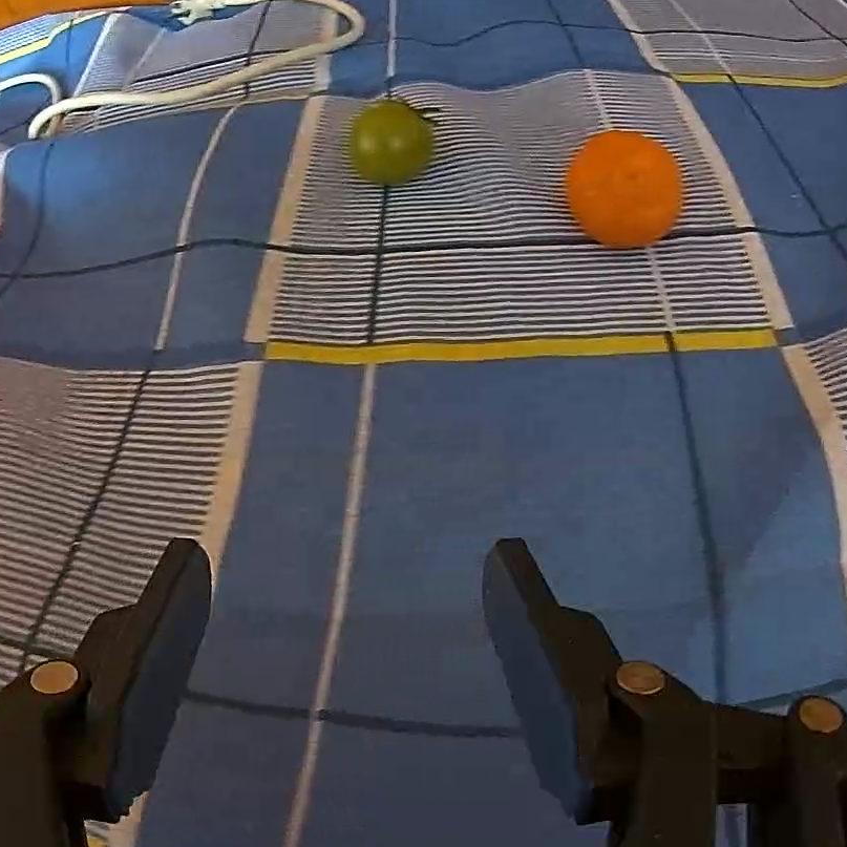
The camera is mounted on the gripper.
(1) Is it the loose orange at pixel (625, 188) or the green fruit at pixel (388, 141) that's farther from the camera?
Solution: The green fruit.
(2) With the gripper opened to 51 millimeters, will the green fruit at pixel (388, 141) fit between the fingers?
Solution: Yes.
(3) I need the actual distance from the loose orange at pixel (625, 188) to the green fruit at pixel (388, 141), not the on-screen one. Measure in millimetres.
Solution: 90 millimeters.
